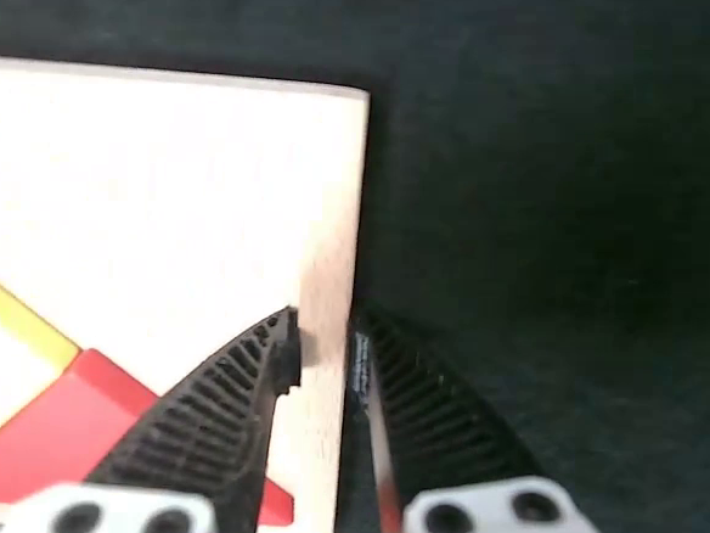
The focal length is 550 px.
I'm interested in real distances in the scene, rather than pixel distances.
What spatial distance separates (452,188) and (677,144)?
0.139 feet

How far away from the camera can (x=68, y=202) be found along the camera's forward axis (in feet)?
0.391

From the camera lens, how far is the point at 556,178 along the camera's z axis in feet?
0.357

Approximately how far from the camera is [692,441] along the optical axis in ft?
0.460

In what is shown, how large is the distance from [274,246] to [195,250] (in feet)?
0.059

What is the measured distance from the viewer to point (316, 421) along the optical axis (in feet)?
0.462

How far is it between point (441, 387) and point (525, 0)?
0.222 feet

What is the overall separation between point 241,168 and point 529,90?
0.190 ft

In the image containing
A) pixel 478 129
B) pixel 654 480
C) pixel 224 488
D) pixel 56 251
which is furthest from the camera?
pixel 654 480

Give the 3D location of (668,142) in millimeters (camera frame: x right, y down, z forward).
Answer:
(59, -23, 104)

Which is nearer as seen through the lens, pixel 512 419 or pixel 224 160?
pixel 224 160

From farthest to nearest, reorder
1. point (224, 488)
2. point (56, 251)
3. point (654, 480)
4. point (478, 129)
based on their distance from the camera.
point (654, 480)
point (56, 251)
point (478, 129)
point (224, 488)

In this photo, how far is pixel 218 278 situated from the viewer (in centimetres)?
12.4

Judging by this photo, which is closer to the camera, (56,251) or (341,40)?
(341,40)

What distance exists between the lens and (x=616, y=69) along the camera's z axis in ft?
0.317

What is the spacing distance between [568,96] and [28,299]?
127 millimetres

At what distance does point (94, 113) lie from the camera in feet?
0.360

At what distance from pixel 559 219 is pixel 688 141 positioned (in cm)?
2.7

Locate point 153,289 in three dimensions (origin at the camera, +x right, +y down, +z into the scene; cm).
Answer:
(-4.7, 0.5, 12.9)

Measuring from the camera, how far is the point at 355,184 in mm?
111

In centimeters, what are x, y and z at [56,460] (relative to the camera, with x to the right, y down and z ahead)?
(-8.1, 5.2, 15.1)

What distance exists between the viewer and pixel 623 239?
0.376ft

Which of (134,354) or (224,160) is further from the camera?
(134,354)
